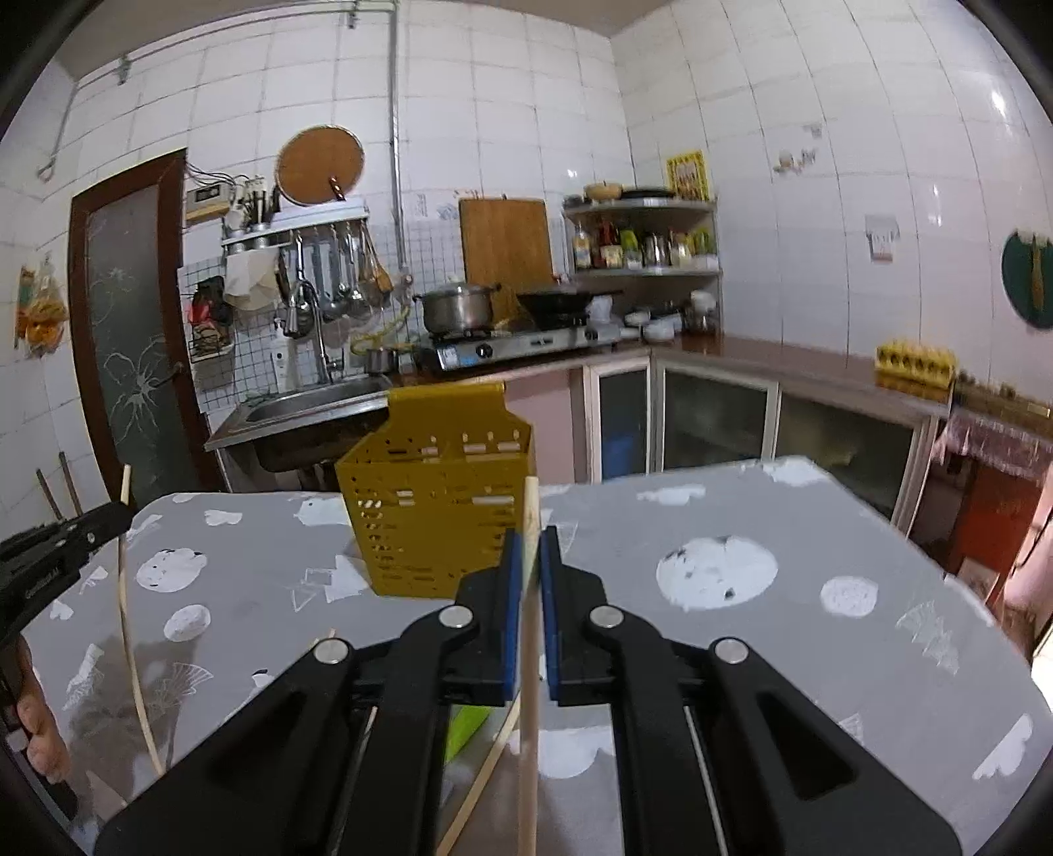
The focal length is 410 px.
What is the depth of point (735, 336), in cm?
168.1
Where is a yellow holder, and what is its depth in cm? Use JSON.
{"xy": [433, 486], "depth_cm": 28.7}
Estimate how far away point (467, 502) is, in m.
0.291
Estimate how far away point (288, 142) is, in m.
1.093
